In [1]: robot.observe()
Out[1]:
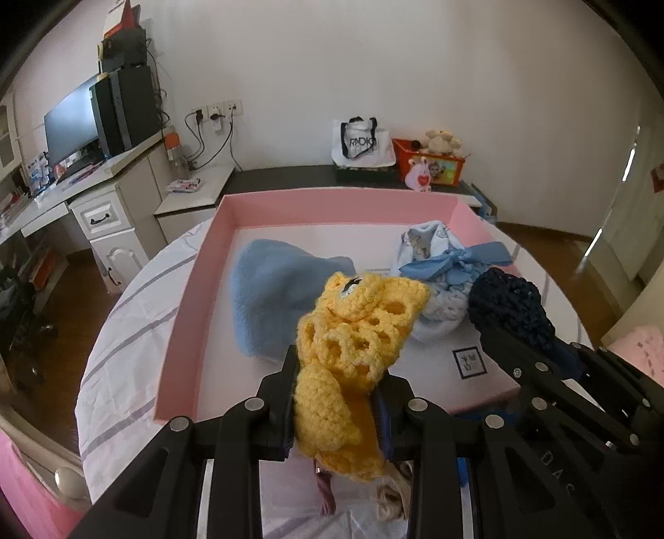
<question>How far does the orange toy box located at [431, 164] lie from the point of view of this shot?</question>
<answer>Depth: 1.187 meters.</answer>
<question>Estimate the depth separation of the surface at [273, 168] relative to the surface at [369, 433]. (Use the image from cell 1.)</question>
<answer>Depth difference is 1.254 meters.</answer>
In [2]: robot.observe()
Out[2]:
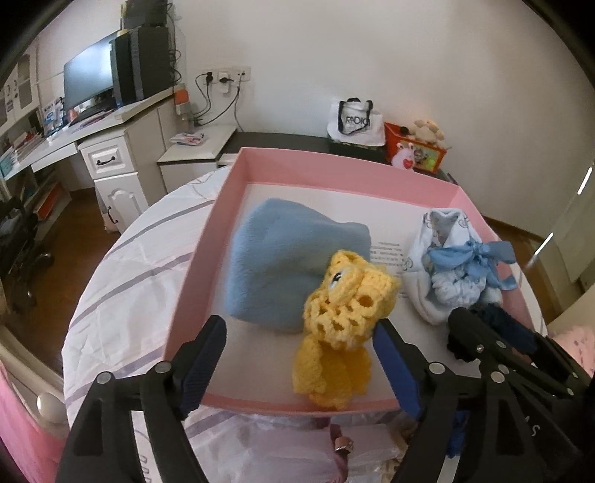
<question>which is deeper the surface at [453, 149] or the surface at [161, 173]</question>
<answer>the surface at [453, 149]</answer>
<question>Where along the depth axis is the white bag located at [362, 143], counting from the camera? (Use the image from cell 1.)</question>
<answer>About 1.153 meters.</answer>
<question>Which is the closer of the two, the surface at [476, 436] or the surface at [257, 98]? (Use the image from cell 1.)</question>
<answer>The surface at [476, 436] is in front.</answer>
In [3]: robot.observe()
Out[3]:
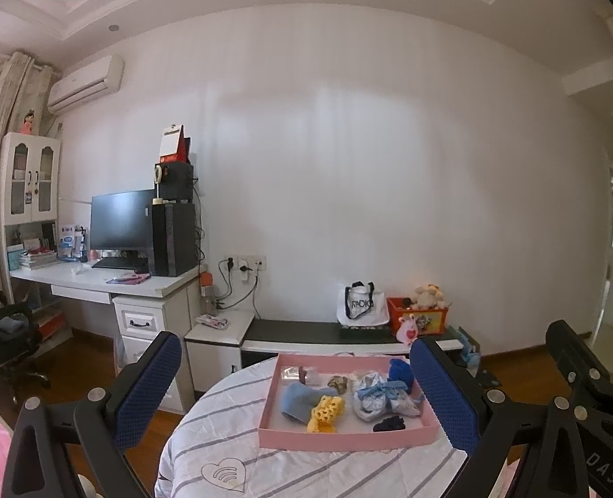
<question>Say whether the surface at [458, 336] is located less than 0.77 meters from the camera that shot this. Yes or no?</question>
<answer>no</answer>
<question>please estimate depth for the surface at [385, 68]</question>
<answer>About 1.550 meters.</answer>
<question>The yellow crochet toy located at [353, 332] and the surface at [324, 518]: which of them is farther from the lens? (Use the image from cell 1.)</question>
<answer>The surface at [324, 518], it's more distant.</answer>
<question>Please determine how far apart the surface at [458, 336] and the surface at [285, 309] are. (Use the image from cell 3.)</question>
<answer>~1.138 meters</answer>
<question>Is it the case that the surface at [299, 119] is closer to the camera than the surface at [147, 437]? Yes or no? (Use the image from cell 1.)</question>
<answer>no</answer>
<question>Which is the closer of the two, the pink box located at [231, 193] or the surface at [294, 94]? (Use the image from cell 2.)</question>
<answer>Going with the pink box located at [231, 193].</answer>
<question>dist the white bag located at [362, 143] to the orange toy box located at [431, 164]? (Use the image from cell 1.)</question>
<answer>The distance is about 0.379 meters.</answer>
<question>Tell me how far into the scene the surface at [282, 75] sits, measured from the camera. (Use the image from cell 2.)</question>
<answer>Somewhere near 1.012 meters.</answer>
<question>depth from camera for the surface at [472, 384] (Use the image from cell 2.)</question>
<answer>Somewhere near 0.070 meters.</answer>
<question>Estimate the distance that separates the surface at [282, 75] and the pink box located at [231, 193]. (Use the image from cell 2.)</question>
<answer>The distance is about 1.246 meters.</answer>
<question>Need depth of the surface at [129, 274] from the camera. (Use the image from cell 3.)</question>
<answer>1.528 meters from the camera.</answer>
